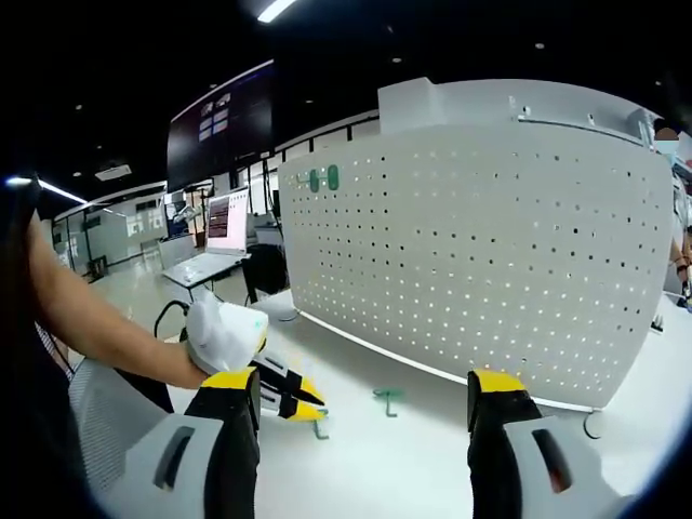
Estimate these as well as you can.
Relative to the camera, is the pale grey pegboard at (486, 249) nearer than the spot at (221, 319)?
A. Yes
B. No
B
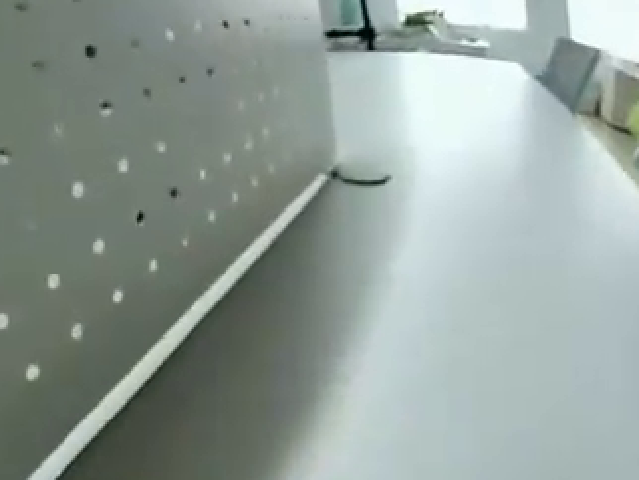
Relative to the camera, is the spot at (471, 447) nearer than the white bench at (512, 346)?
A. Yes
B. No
A
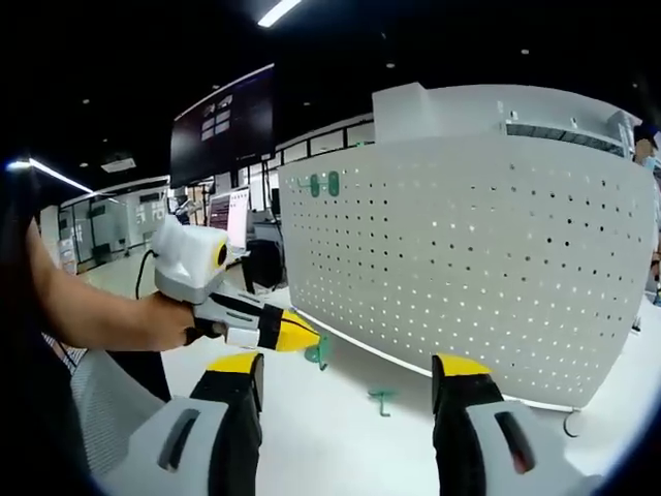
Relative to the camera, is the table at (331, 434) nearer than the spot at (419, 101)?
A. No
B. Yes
B
